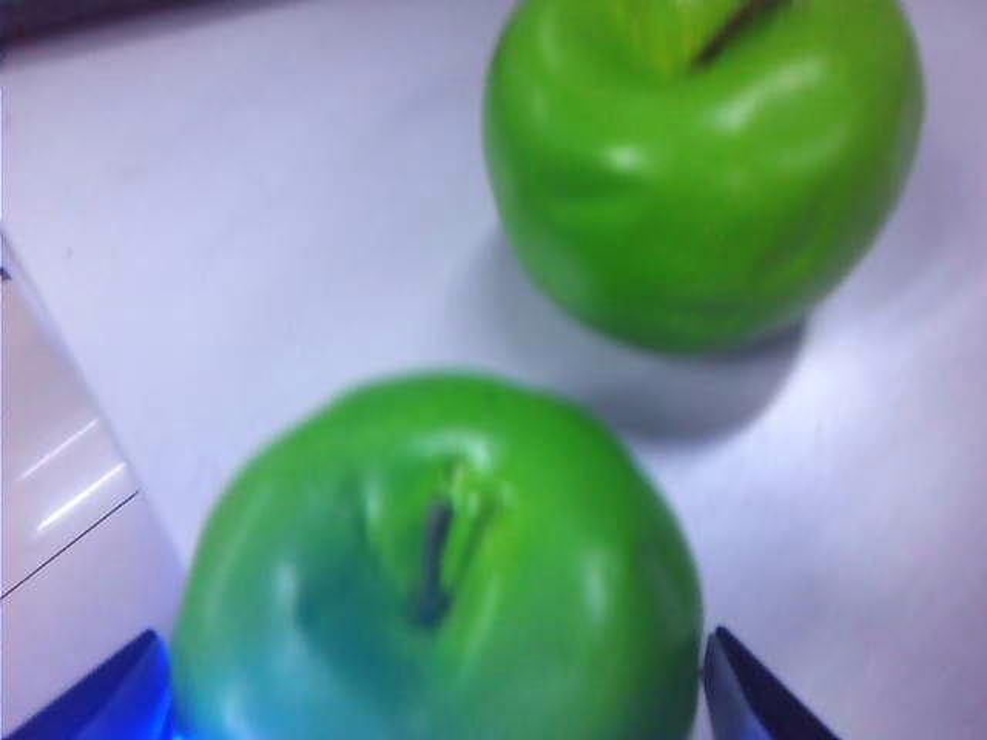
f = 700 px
The hand-frame displacement from the fingertips to the green apple at <700, 158> is 1.5 inches right, 2.1 inches up and 1.9 inches forward.
